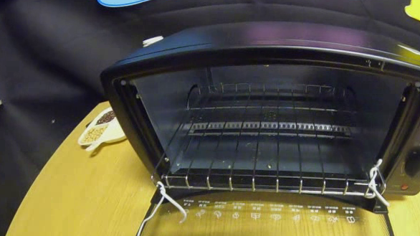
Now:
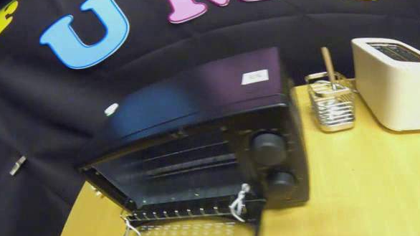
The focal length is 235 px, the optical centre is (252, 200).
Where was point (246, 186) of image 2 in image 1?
[380, 162]
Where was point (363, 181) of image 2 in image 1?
out of view
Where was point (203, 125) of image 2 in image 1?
[408, 70]
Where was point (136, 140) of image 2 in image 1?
[292, 47]
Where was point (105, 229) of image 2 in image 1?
[93, 203]
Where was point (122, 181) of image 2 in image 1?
[160, 127]
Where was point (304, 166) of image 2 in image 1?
out of view
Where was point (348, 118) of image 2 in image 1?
out of view
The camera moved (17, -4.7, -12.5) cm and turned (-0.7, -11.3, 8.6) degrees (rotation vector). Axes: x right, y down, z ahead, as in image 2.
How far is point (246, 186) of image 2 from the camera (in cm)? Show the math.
Same point in image 1: (380, 162)
Lens distortion: too large to triangulate
Depth ≈ 30.7 cm
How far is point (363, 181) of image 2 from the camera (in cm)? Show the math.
Same point in image 1: out of view, so can't triangulate
Depth ≈ 33.9 cm
